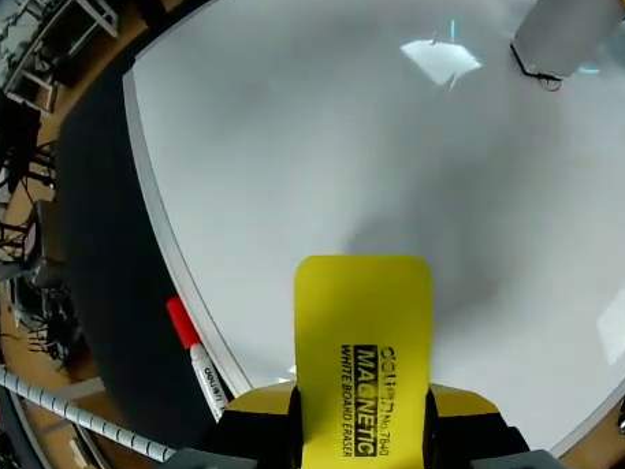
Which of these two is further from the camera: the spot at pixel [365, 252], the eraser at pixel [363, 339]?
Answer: the spot at pixel [365, 252]
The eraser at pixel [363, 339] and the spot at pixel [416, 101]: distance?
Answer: 6.5 inches
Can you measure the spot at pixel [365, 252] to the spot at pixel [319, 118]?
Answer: 3.9 inches
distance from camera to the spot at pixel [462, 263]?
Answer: 6.1 inches
